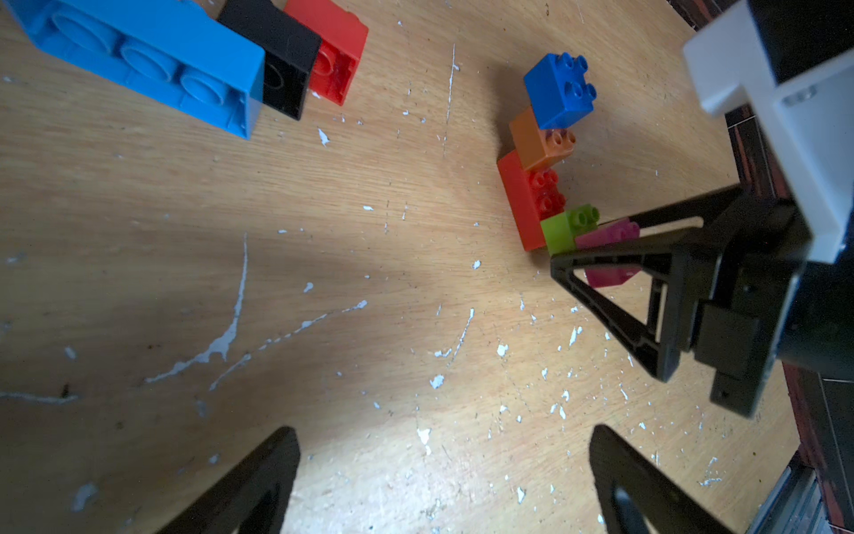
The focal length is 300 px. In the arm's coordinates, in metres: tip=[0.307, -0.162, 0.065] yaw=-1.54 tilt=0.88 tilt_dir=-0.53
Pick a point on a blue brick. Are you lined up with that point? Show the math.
Blue brick: at (152, 45)
Where the gripper would land if lowered vertically: (370, 409)
Offset right in the image ≈ -0.092 m
Offset up in the image ≈ 0.113 m
Image right, in the arm's axes = (cos(yaw), sin(yaw)) = (cos(-1.54), sin(-1.54)) = (0.031, -1.000)
Image up, in the arm's axes = (-sin(yaw), cos(yaw)) = (1.000, 0.031)
Move = offset right · image right + offset up · image up = -0.092 · (0.031, -1.000) + 0.113 · (1.000, 0.031) = (0.110, 0.096) m
Goal = tip + move = (0.307, -0.162) + (0.110, 0.096) = (0.417, -0.066) m
Distance to move = √(0.110² + 0.096²) = 0.146 m
Lined up (within 0.02 m)? 0.146 ≥ 0.02, so no
